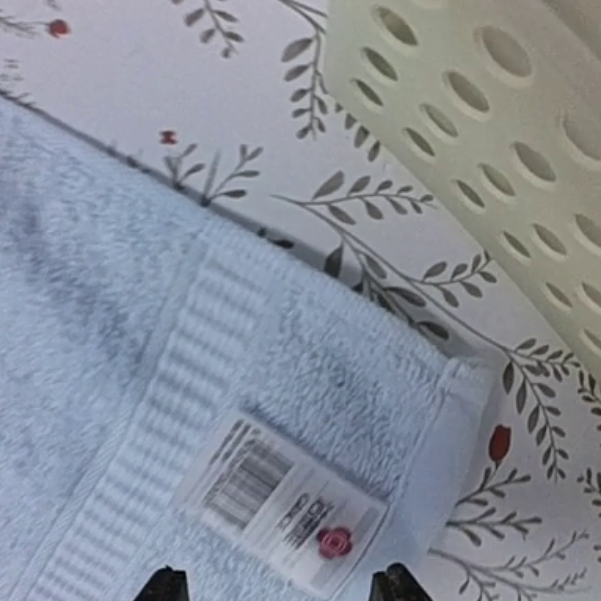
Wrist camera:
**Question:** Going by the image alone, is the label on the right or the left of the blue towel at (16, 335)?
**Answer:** right

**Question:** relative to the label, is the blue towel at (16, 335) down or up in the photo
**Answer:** up

